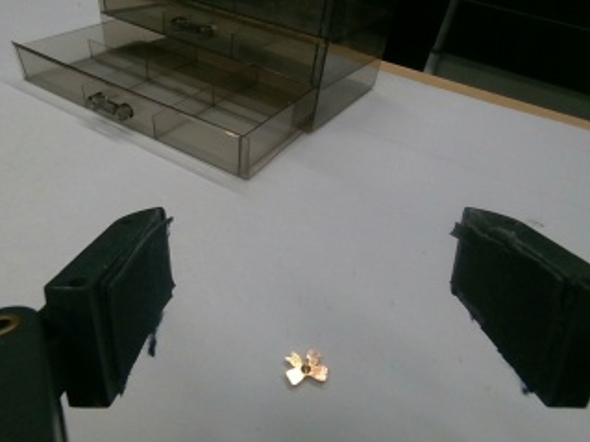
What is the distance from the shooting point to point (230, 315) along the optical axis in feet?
0.588

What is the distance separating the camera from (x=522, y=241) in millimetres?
83

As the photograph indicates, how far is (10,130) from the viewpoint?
0.867 feet

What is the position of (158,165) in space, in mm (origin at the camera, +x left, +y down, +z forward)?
(89, -36, 256)

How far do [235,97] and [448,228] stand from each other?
204mm

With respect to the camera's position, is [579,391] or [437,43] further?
[437,43]

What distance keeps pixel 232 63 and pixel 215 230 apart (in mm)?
216

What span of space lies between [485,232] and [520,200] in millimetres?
229

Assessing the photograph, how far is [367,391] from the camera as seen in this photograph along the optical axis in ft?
0.535

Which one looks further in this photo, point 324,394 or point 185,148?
point 185,148

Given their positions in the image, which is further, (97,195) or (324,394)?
(97,195)

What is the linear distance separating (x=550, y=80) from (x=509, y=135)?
1.371m

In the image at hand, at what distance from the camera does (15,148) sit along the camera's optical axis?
0.819ft

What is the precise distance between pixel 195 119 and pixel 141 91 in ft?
0.380

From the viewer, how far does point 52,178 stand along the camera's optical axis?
233mm

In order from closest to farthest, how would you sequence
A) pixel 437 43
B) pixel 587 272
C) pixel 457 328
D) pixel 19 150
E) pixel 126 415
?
1. pixel 587 272
2. pixel 126 415
3. pixel 457 328
4. pixel 19 150
5. pixel 437 43

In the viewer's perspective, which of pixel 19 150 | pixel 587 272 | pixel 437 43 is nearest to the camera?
pixel 587 272

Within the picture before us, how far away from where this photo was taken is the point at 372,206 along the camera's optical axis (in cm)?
25.6

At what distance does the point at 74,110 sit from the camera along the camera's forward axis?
0.296 m

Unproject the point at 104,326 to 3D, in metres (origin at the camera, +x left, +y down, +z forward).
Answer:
(0.033, 0.018, 0.067)

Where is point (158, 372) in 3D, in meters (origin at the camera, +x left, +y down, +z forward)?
(0.054, 0.059, 0.154)

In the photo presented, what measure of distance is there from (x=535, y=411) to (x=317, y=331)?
9.5 cm

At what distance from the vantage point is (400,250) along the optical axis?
0.753ft
